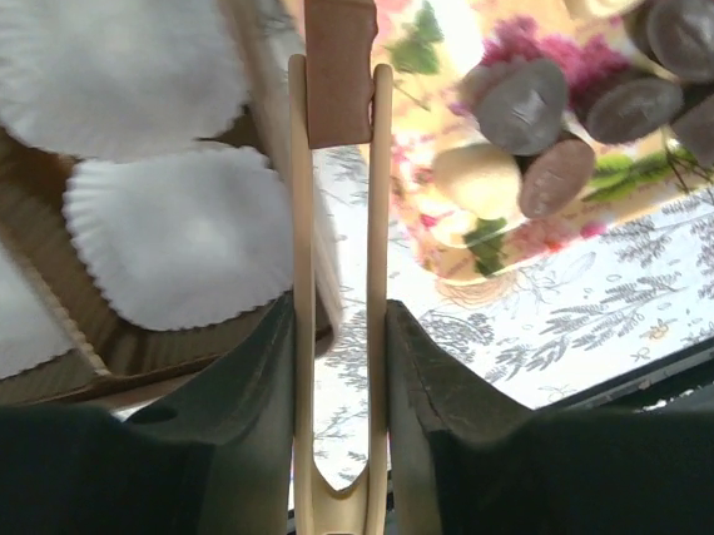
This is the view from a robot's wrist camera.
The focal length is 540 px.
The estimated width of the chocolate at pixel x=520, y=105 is 3.2 centimetres.
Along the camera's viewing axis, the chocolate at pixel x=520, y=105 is 18.9 centimetres out.
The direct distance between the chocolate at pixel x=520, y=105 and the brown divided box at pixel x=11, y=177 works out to 17.7 centimetres.
